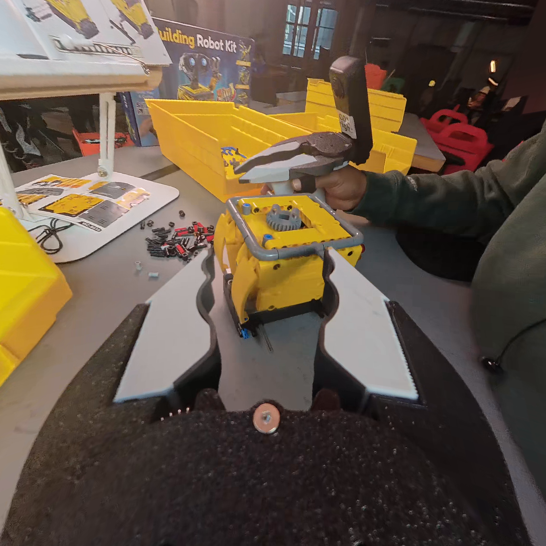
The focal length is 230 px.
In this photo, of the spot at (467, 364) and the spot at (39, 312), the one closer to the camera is the spot at (39, 312).
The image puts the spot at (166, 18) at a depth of 49.6 centimeters.
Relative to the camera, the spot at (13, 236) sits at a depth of 16.0 centimeters.
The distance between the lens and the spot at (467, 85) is 415.2 centimeters.
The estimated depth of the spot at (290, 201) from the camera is 21.2 centimeters.
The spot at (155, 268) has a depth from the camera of 26.9 centimeters.
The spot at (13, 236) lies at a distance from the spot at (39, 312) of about 5.6 centimeters.
